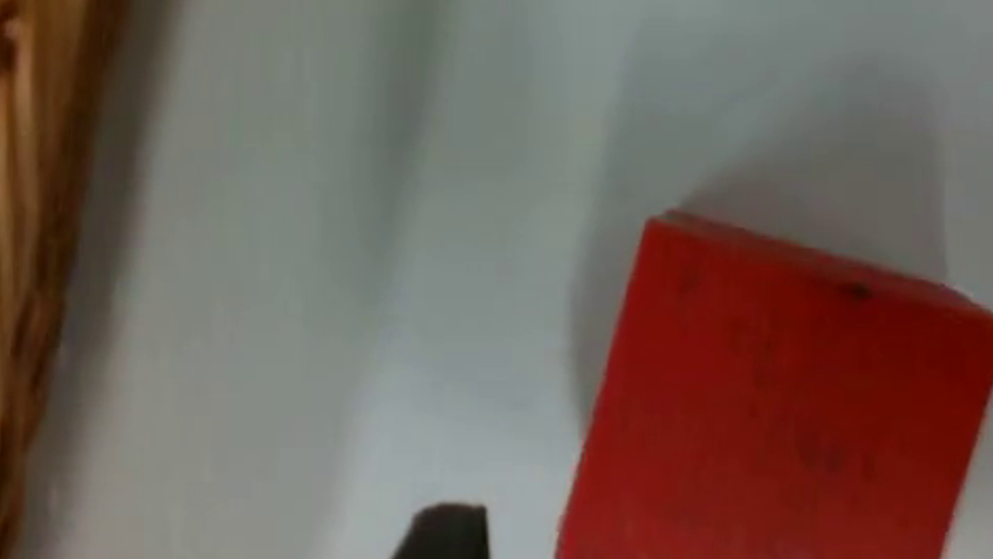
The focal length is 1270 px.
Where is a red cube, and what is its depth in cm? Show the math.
Pixel: (797, 393)
Endpoints: (604, 385), (957, 493)
Size in the image = √((957 − 604)² + (493 − 385)²) = 369 px
Physical size ≈ 4.7 cm
Distance from the camera = focal length × physical size / size in the image = 1270 × 4.7 / 369 = 16.2 cm
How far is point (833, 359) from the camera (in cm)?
16.6
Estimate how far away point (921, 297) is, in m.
0.172
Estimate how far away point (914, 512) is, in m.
0.165
